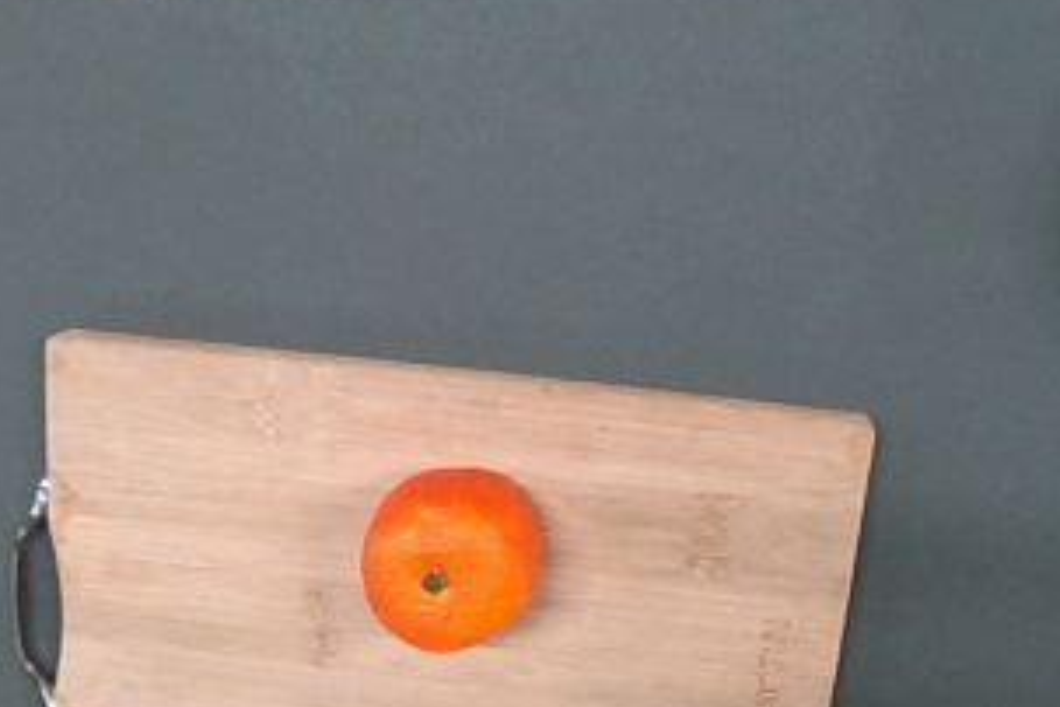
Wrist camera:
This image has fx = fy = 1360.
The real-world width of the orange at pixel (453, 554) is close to 2.7in.
